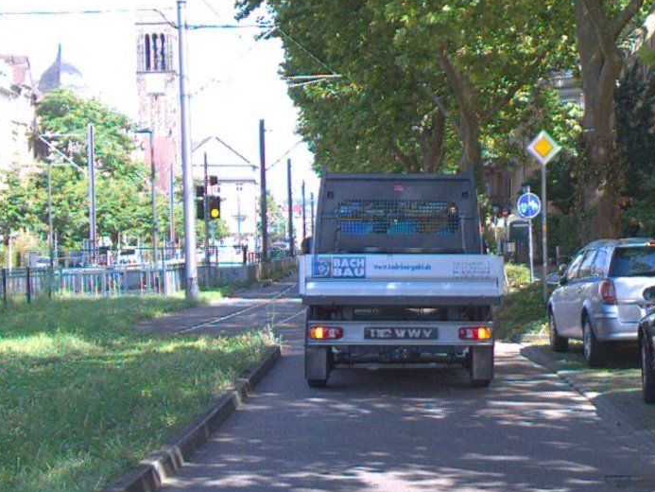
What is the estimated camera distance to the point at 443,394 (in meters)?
16.0

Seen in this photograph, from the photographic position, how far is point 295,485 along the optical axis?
10114 millimetres

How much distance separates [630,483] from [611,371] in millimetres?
7850

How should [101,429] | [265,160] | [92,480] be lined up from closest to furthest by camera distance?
[92,480]
[101,429]
[265,160]

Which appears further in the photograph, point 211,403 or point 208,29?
point 208,29

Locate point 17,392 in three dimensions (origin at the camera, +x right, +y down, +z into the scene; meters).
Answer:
(-3.18, 1.44, 15.91)

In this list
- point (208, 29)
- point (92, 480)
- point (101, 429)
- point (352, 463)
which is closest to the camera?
point (92, 480)

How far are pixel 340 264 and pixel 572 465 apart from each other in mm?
4782

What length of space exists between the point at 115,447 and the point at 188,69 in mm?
30394

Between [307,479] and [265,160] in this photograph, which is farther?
[265,160]

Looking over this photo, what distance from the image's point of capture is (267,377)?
58.4 ft

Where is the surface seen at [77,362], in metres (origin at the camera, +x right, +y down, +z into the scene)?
(-3.21, 1.43, 19.74)

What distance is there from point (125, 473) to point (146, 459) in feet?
3.06

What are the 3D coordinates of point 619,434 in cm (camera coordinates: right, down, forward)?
(243, 149, 1264)

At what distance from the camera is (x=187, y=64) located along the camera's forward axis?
40791 millimetres

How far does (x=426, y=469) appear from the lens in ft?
35.4

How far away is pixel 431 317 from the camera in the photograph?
693 inches

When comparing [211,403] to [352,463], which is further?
[211,403]

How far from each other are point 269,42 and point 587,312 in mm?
32766

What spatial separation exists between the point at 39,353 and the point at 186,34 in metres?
20.6

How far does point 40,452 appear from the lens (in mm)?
11050

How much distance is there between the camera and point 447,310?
15.7m

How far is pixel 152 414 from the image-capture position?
1342 cm
